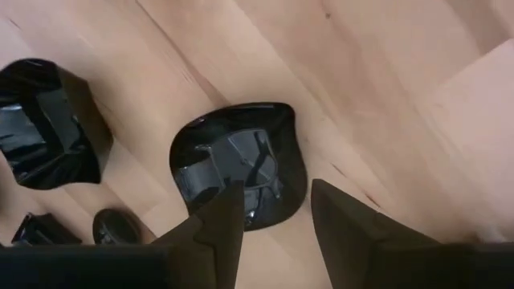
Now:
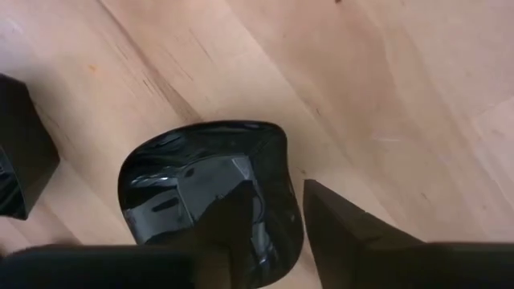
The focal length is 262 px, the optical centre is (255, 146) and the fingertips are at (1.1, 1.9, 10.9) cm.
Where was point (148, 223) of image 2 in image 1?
[200, 179]
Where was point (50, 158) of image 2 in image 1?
[107, 139]
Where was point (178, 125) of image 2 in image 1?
[212, 108]
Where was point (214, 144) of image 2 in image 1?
[240, 122]
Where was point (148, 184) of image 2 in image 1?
[192, 153]
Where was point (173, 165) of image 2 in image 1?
[210, 140]
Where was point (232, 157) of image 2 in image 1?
[254, 131]
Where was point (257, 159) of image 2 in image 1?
[272, 132]
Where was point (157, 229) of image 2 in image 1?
[205, 185]
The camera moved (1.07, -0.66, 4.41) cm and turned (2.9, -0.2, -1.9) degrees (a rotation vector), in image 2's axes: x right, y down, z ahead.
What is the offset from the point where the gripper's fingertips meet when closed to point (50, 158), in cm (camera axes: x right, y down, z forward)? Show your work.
In image 1: (107, 139)
Lens distortion: small
With the camera's turn undone = (107, 139) rotated by (-2.9, 0.2, 1.9) degrees = (108, 147)
Disparity in x = 108 − 50 = 58 px
Pixels from centre = 108 − 255 = -147 px
Depth = (focal length × move right − pixels from centre × move ahead) / disparity = (262 × 1.07 − (-147) × 4.41) / 58 = (280.34 − (-648.27)) / 58 = 928.61 / 58 = 16.0 cm
Right of the camera ≈ -12.7 cm
Down from the camera ≈ 0.8 cm
Offset = (right, down, depth) − fingertips = (-12.7, 0.8, 16.0) − (1.1, 1.9, 10.9) = (-13.8, -1.1, 5.1) cm
Between the fingers? no
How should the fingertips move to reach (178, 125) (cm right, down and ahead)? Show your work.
In image 1: (212, 108)
Lens distortion: small
With the camera's turn undone = (212, 108) rotated by (-2.9, 0.2, 1.9) degrees = (214, 120)
Disparity in x = 214 − 178 = 36 px
Pixels from centre = 214 − 255 = -41 px
Depth = (focal length × move right − pixels from centre × move ahead) / disparity = (262 × 1.07 − (-41) × 4.41) / 36 = (280.34 − (-180.81)) / 36 = 461.15 / 36 = 12.8 cm
Right of the camera = (x − centre x) × depth / focal length = (178 − 255) × 12.8 / 262 = -3.8 cm
Down from the camera = (y − centre y) × depth / focal length = (125 − 146) × 12.8 / 262 = -1.0 cm
Offset = (right, down, depth) − fingertips = (-3.8, -1.0, 12.8) − (1.1, 1.9, 10.9) = (-4.9, -2.9, 1.9) cm
Between the fingers? no
